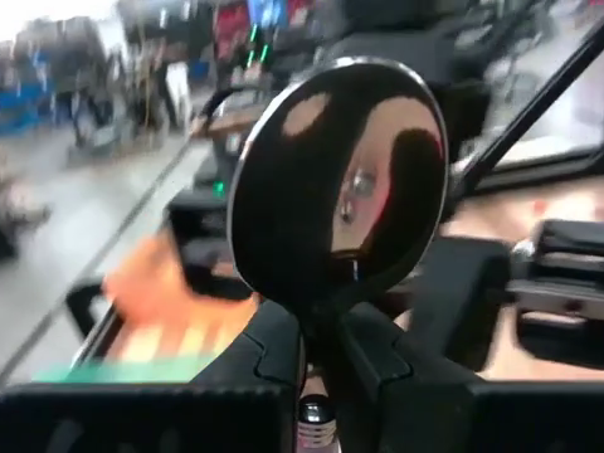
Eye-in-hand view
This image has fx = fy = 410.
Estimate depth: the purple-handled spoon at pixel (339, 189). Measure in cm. 7.8 cm.
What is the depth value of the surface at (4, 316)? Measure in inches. 91.3 in.
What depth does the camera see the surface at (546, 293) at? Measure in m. 0.151 m.
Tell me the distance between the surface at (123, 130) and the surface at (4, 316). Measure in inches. 118.5 in.
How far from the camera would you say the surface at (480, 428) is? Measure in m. 0.038 m.
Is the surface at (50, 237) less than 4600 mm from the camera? Yes.
